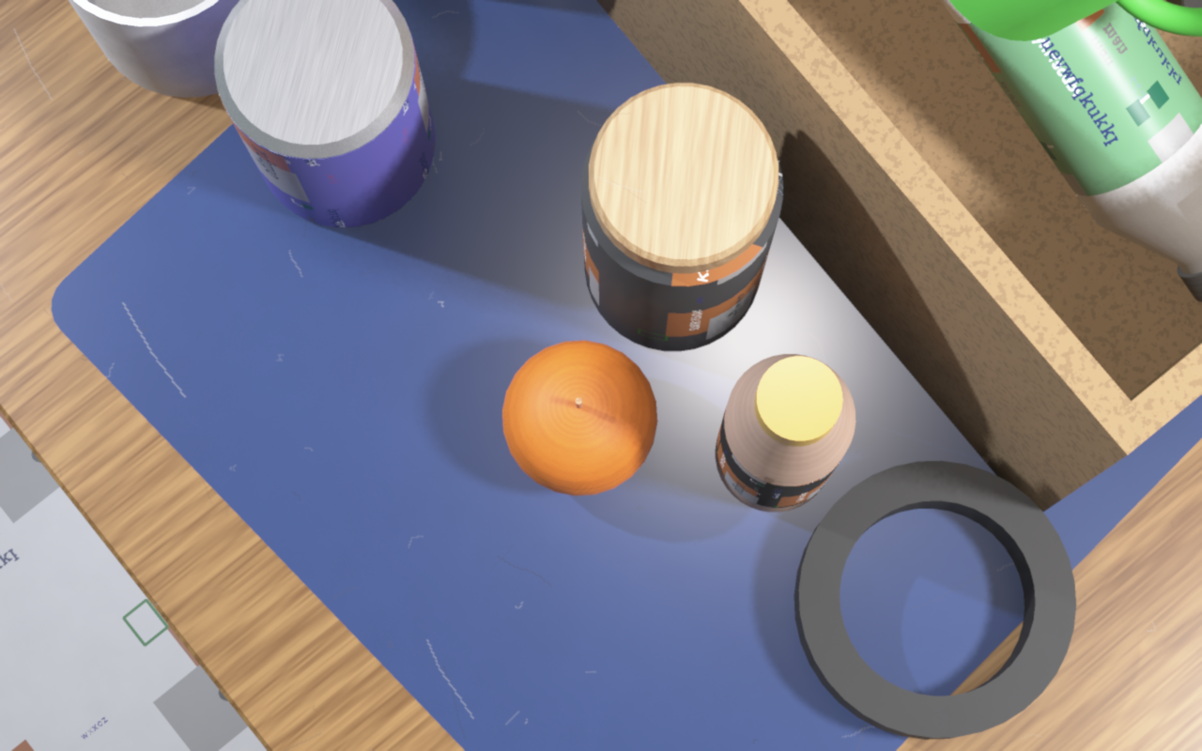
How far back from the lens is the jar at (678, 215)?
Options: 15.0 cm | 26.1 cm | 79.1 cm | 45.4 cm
79.1 cm
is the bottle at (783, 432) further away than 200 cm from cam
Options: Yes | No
No
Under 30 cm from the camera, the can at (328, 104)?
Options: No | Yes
No
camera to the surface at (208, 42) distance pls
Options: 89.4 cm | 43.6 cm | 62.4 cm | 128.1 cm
89.4 cm
